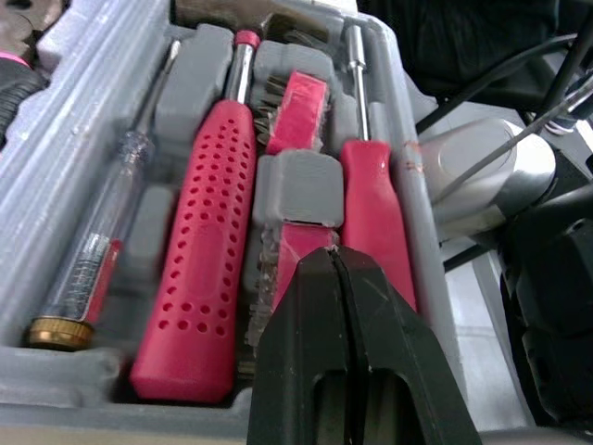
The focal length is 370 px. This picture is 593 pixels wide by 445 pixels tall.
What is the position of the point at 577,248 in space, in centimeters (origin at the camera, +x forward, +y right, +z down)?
(17.8, 13.8, 1.2)

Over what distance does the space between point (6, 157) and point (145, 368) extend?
67 mm

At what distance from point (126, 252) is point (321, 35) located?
5.58 inches

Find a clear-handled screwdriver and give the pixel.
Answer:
[97, 263]

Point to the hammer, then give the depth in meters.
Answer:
(208, 249), 0.096 meters

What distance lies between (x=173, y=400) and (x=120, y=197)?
0.058 m

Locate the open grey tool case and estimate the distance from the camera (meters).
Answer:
(83, 94), 0.114 meters

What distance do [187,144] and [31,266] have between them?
61 mm

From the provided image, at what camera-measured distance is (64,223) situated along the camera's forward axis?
0.092 meters

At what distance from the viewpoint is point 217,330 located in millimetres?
91

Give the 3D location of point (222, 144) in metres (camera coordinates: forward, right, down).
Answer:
(0.118, -0.025, -0.026)

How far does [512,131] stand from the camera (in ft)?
0.799

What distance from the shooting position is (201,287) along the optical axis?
0.091 metres

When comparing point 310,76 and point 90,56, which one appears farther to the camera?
point 310,76

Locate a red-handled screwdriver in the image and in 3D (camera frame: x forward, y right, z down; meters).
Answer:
(376, 218), at (0.120, 0.026, -0.002)

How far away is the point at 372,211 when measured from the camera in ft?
0.396

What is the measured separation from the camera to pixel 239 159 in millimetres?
118

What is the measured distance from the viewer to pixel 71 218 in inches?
3.70

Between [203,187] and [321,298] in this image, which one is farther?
[203,187]

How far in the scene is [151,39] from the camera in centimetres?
14.5
